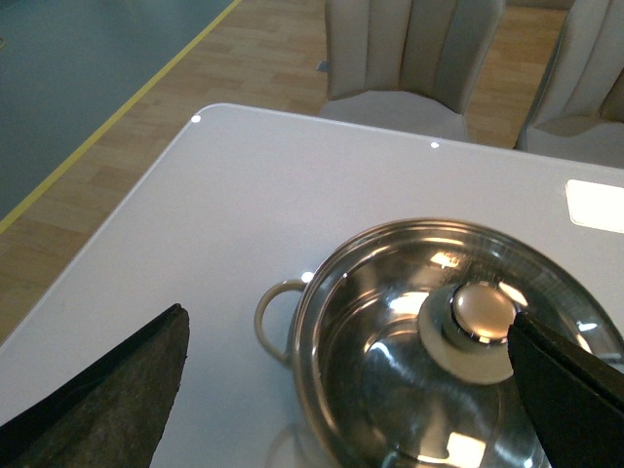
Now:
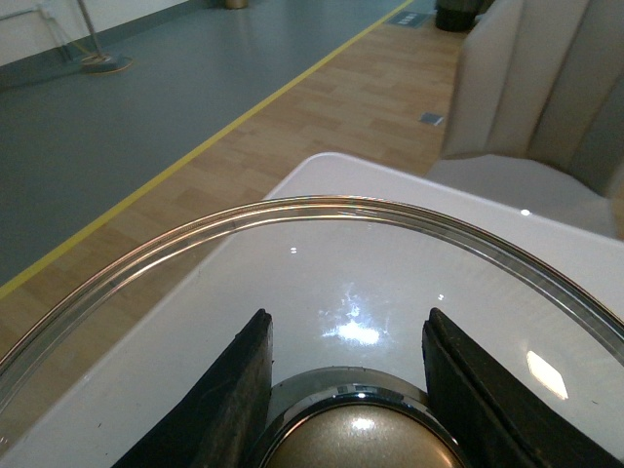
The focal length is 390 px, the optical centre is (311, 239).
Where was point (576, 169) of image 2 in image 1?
[437, 93]
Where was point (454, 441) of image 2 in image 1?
on the gripper
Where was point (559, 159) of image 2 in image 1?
[424, 87]
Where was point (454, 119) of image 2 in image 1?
[332, 63]
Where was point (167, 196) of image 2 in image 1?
[81, 178]
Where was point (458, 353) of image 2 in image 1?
on the gripper
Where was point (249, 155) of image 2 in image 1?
[157, 126]
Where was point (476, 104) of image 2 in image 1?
[348, 48]
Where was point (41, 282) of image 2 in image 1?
out of view
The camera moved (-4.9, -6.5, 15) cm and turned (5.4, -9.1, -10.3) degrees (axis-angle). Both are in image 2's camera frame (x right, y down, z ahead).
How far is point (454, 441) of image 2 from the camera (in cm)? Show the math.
Match in image 1: it moves with the camera, so can't triangulate
Estimated depth ≈ 7.6 cm
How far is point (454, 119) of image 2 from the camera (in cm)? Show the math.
Match in image 1: (332, 63)
Lens distortion: small
Without the rotation = (332, 63) rotated by (-5.4, 9.1, 10.3) degrees = (421, 113)
Shift in x = 421 − 454 = -33 px
Pixels from centre = 421 − 311 = 110 px
Depth = (focal length × move right − pixels from centre × move ahead) / shift = (390 × (-4.9) − 110 × 15) / (-33) = (-1911 − 1650) / (-33) = -3561 / (-33) = 107.9 cm
